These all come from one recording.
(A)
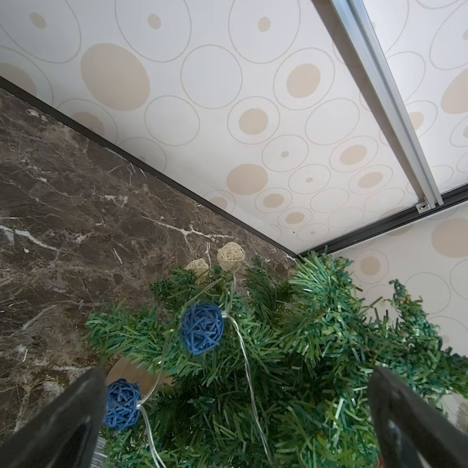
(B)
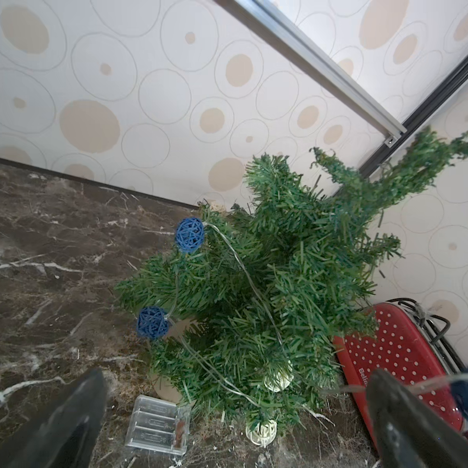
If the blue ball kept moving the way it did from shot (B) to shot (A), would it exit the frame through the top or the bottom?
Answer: the bottom
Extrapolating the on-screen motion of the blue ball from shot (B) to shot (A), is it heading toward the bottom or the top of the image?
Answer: the bottom
